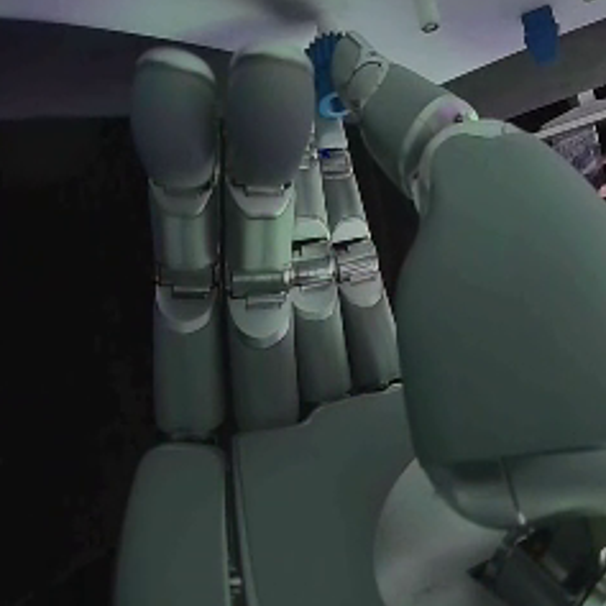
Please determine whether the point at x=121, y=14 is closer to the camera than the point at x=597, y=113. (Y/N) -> Y
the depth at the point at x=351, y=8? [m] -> 0.115 meters
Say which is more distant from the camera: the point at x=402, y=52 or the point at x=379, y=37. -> The point at x=402, y=52
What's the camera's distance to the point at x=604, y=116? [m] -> 0.961 meters
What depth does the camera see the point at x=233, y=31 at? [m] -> 0.116 meters
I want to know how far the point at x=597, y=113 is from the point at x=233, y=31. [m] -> 1.601 meters
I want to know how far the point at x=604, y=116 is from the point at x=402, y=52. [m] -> 1.507 meters
